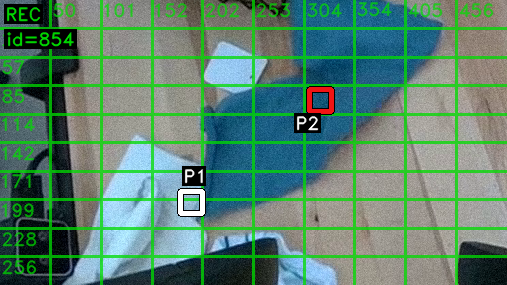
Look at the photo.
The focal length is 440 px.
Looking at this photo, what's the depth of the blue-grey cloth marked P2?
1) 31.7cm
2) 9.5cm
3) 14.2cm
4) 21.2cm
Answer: 1
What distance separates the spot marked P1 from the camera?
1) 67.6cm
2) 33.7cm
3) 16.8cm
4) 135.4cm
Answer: 2
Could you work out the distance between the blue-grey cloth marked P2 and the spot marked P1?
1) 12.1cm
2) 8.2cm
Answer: 1
